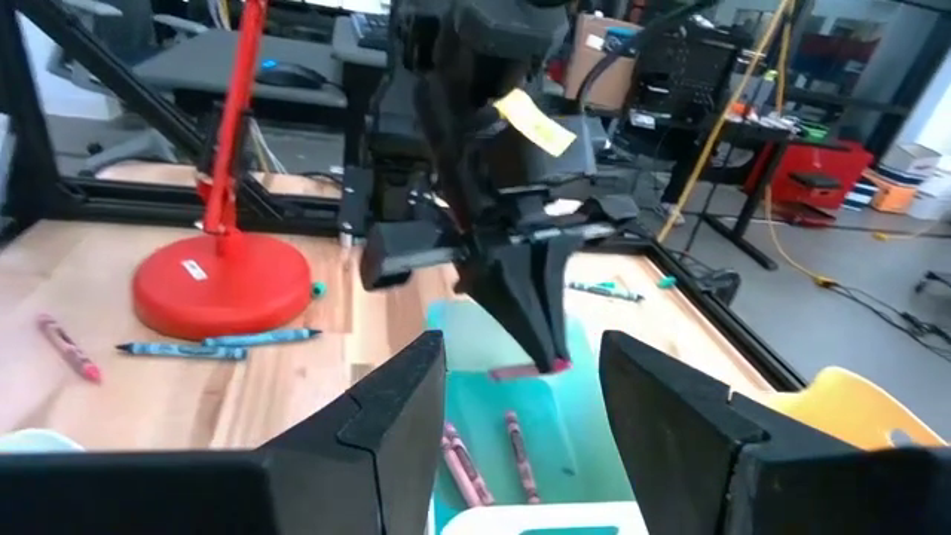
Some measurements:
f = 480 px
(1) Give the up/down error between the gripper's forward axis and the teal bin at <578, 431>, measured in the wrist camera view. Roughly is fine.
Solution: down: 197 millimeters
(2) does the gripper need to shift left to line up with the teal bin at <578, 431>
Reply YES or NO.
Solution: NO
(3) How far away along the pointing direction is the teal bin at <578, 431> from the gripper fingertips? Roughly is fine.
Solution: 211 millimeters
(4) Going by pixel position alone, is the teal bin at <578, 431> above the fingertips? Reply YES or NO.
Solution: NO
